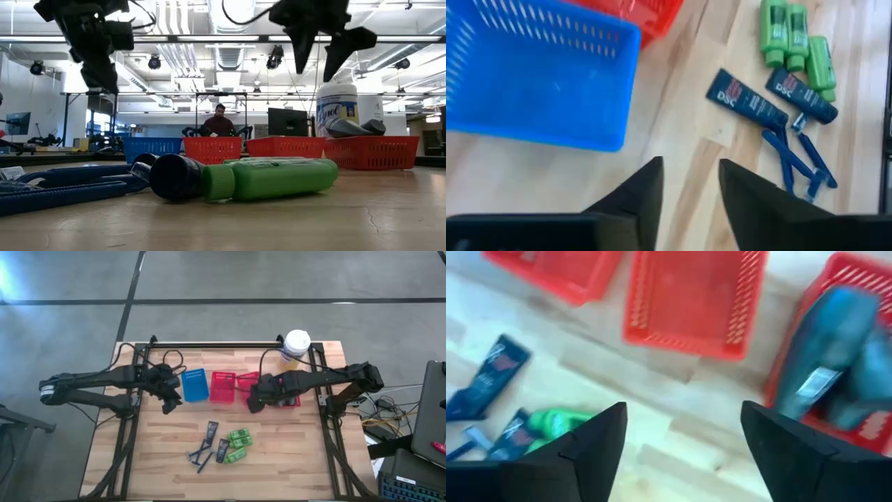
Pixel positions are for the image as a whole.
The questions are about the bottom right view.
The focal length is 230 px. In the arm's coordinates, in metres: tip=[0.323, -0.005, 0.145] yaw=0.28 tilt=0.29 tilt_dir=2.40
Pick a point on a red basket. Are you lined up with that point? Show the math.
Red basket: at (857, 293)
Going straight down, the gripper lands at: (698, 377)
Error right in the image ≈ 0.106 m
Error up in the image ≈ 0.068 m
Image right, in the arm's axes = (cos(yaw), sin(yaw)) = (cos(0.28), sin(0.28)) = (0.961, 0.276)
Image up, in the arm's axes = (-sin(yaw), cos(yaw)) = (-0.276, 0.961)
Move = error right · image right + error up · image up = 0.106 · (0.961, 0.276) + 0.068 · (-0.276, 0.961) = (0.083, 0.095) m
New position = tip + move = (0.323, -0.005) + (0.083, 0.095) = (0.406, 0.090) m
Distance to move = √(0.083² + 0.095²) = 0.126 m
Lined up (within 0.02 m)? 0.126 ≥ 0.02, so no
